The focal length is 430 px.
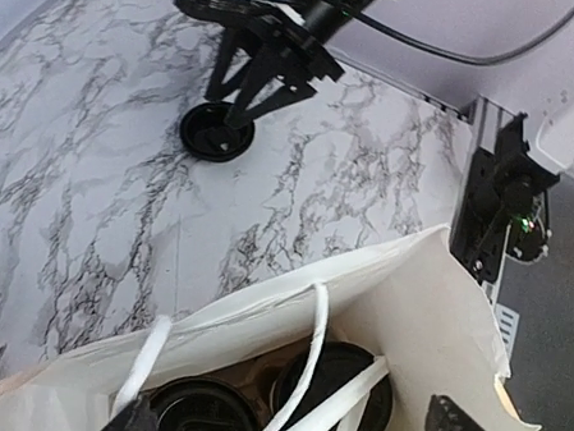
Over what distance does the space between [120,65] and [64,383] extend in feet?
1.564

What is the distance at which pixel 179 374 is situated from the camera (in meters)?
0.272

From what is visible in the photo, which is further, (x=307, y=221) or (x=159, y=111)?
(x=159, y=111)

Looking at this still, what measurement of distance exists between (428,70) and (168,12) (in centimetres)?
42.7

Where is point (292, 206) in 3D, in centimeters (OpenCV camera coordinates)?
(0.6, -1.0, 49.2)

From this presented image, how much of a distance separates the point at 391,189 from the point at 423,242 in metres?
0.328

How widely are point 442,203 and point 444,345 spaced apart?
0.341m

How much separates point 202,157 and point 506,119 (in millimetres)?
487

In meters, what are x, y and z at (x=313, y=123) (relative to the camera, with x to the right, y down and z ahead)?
(0.035, -0.119, 0.551)

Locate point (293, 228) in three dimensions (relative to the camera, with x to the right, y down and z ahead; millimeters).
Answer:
(7, 14, 480)

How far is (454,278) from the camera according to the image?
0.199m

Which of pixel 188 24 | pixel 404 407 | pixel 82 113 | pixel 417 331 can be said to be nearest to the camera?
pixel 417 331

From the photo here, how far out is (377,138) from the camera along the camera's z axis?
0.558m

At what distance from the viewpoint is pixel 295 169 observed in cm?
51.6

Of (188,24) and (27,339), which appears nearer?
(27,339)

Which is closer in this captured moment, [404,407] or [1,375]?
[404,407]

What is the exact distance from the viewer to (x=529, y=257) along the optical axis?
1.699 ft

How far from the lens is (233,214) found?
476mm

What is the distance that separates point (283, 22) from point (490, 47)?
0.407 metres

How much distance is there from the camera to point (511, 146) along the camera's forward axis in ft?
1.372

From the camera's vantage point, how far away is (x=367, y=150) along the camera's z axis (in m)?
0.547

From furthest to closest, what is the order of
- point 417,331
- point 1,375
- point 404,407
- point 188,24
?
point 188,24 > point 1,375 > point 404,407 > point 417,331

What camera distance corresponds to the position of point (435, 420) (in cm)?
8.7
